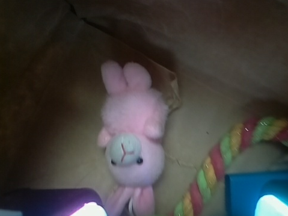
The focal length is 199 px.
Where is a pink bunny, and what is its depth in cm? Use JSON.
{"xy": [133, 143], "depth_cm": 11.1}
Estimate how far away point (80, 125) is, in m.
0.148
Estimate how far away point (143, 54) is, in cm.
15.2
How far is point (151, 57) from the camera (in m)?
0.152
